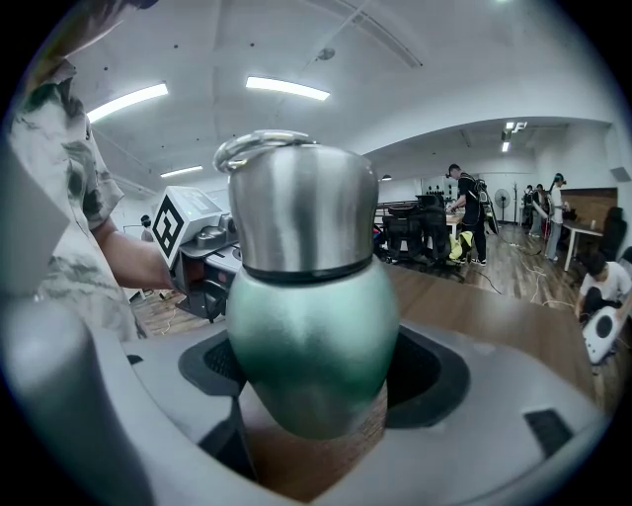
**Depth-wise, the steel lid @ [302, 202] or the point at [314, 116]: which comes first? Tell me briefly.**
Going with the steel lid @ [302, 202].

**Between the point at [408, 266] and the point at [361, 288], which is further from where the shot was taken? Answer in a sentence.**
The point at [408, 266] is further.

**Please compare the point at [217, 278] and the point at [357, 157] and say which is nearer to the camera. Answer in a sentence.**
The point at [357, 157] is nearer the lens.

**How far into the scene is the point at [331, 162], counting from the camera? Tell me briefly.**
Somewhere near 0.062 m.

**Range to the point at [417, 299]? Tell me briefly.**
Close to 0.446 m.

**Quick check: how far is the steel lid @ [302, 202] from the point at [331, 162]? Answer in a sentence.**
It comes to 0.023 m.

